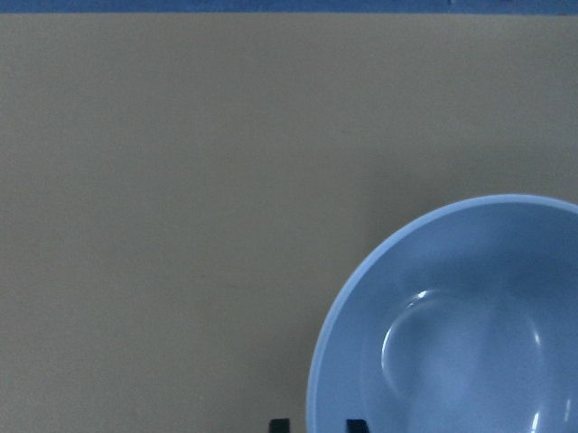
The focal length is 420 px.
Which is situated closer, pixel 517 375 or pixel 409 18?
pixel 517 375

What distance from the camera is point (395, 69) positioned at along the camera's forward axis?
0.230 meters

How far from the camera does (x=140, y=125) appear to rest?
0.729 feet

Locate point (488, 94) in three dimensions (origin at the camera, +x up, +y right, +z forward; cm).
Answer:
(6.9, 11.0, 23.1)

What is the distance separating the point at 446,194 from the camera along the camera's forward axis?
0.226 metres

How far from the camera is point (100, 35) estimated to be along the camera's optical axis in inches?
8.85

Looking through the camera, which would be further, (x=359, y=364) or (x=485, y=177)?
(x=485, y=177)

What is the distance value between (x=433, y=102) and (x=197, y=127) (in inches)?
5.07

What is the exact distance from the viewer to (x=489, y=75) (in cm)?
23.2

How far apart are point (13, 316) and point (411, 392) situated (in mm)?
204

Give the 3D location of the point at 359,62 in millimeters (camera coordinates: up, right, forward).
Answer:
(85, 39, 230)

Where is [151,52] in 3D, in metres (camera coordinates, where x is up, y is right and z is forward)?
(0.089, -0.074, 0.225)

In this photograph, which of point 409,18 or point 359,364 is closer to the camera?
point 359,364

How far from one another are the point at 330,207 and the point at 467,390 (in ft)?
0.373

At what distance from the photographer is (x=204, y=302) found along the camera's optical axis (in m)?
0.217

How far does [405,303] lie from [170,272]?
4.77 inches

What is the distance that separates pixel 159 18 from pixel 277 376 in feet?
0.660

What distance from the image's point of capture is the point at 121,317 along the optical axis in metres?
0.215

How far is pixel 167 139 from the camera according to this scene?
0.222 metres

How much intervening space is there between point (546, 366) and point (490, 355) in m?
0.027

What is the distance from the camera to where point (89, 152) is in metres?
0.220
